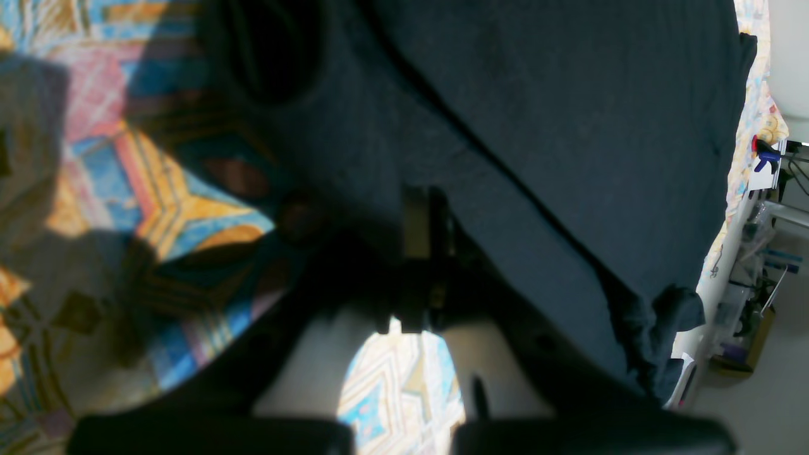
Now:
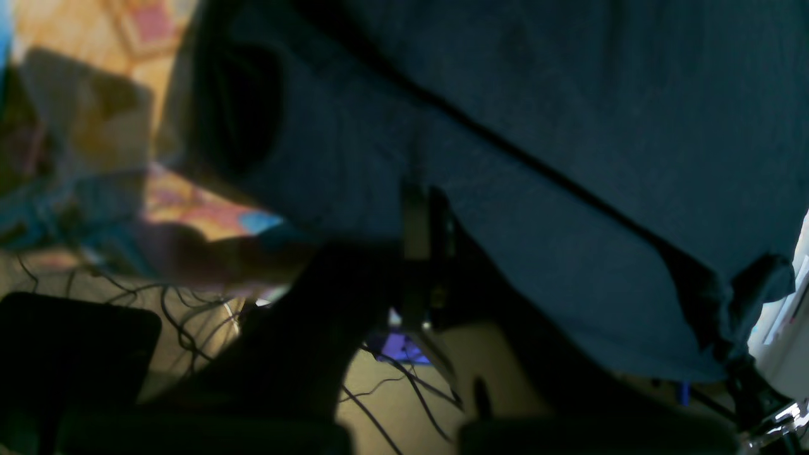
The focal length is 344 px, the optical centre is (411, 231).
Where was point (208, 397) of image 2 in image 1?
on the gripper
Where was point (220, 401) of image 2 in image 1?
on the gripper
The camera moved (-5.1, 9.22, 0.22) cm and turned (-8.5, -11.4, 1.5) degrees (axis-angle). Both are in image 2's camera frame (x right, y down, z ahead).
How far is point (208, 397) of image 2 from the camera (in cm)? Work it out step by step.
In image 1: it moves with the camera, so can't triangulate
Depth by eye ≈ 5.2 cm
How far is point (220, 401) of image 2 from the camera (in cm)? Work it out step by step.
In image 1: it moves with the camera, so can't triangulate
Depth by eye ≈ 5.1 cm
